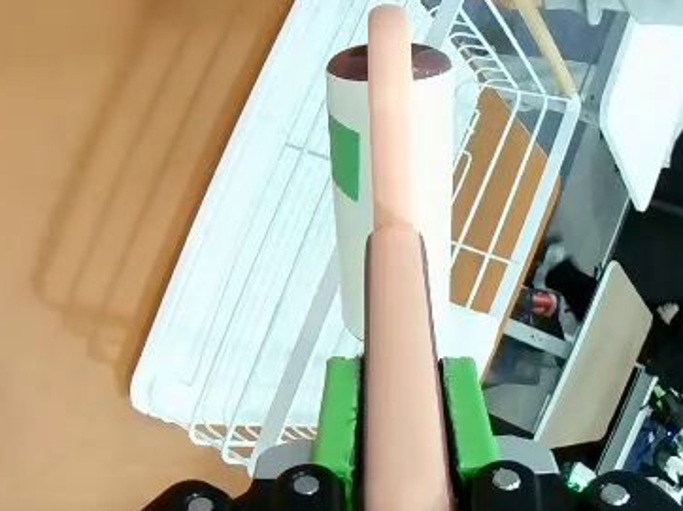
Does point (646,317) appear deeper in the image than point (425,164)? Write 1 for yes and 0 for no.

1

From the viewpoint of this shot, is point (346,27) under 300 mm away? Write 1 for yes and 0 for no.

0

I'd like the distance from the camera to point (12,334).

408 mm.

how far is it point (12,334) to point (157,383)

135 mm.

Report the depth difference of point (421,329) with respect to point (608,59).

-839 mm.

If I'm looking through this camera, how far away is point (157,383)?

513 mm.

